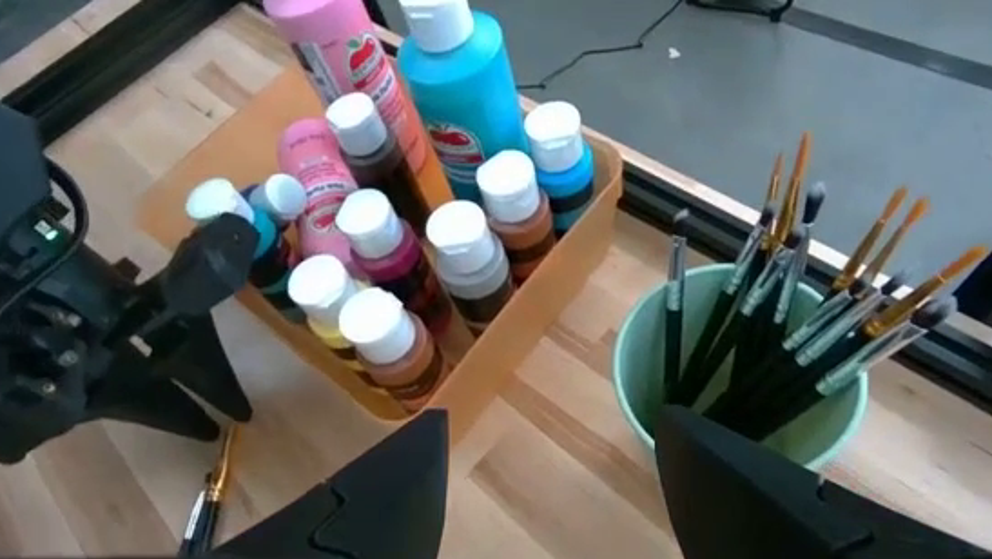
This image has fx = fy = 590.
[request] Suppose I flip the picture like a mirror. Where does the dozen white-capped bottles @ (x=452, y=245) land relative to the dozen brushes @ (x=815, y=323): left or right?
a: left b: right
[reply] b
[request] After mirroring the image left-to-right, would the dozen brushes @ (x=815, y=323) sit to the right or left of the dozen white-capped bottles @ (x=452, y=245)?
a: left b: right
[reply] a
